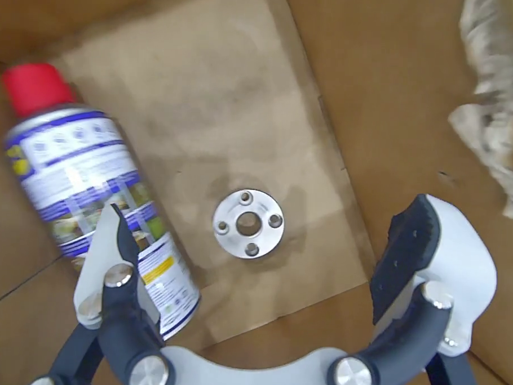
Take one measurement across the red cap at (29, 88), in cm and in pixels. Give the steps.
Real size ≈ 3.3 cm
Edge pixels: (8, 95), (64, 78)
Size in the image = sqrt((64 - 8)^2 + (95 - 78)^2) = 59 px
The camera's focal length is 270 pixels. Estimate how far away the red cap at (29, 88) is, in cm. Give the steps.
Depth = focal length * real size / size in the image = 270 * 3.3 / 59 = 15.1 cm
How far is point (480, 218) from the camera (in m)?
0.11
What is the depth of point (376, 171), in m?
0.19
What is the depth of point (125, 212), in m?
0.17
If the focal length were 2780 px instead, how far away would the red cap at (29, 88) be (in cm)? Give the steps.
Depth = focal length * real size / size in the image = 2780 * 3.3 / 59 = 155.5 cm
